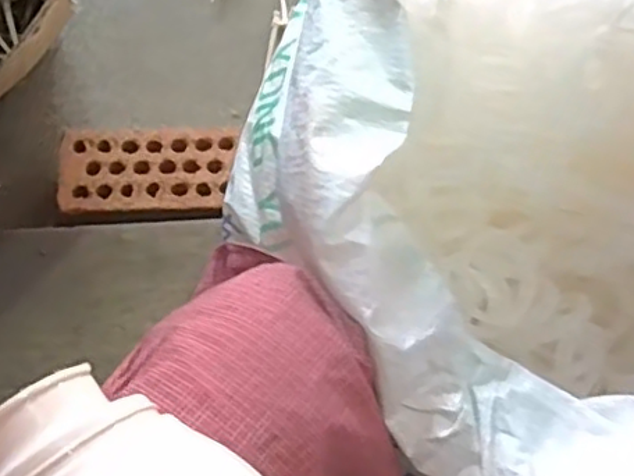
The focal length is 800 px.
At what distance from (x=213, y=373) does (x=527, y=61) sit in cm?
27.6

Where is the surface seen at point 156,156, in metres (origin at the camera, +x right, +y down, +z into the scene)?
(-0.202, -0.101, 0.982)

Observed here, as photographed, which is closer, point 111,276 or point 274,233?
point 274,233

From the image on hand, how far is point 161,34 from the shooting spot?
1.17m

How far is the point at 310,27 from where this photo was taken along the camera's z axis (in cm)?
45.0

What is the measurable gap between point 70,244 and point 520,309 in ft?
1.78

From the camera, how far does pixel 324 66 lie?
44.3 centimetres

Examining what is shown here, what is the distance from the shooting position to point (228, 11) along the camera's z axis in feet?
3.90

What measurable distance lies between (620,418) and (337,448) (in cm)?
18.2

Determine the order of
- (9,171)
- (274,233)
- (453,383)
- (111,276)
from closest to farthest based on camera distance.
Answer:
(453,383) < (274,233) < (111,276) < (9,171)

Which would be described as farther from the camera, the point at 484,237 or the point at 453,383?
the point at 484,237

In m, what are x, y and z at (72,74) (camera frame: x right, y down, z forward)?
(-0.348, -0.231, 1.113)

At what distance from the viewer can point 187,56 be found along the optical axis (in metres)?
1.16

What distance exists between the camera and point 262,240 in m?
0.51

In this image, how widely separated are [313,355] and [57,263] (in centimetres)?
54.5

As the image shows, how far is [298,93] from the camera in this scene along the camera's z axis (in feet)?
1.48

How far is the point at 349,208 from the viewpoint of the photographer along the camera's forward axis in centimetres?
42.6

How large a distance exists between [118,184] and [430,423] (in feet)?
2.03

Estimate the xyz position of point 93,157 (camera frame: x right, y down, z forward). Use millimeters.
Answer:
(-278, -98, 969)

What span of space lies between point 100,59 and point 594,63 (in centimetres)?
78.9

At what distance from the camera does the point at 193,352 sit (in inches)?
16.46

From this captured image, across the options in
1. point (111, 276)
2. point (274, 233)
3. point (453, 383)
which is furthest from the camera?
point (111, 276)

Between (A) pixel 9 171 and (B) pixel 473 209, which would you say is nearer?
(B) pixel 473 209
